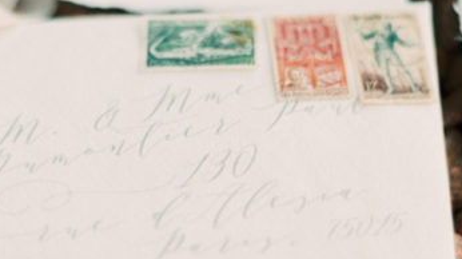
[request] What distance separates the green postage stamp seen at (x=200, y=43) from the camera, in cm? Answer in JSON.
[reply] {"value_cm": 42.8}
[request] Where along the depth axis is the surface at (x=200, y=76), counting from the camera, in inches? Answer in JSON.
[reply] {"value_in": 16.6}
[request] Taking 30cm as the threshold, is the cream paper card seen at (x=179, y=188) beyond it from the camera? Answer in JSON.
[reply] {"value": true}
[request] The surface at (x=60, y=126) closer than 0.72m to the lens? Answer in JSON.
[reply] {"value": true}
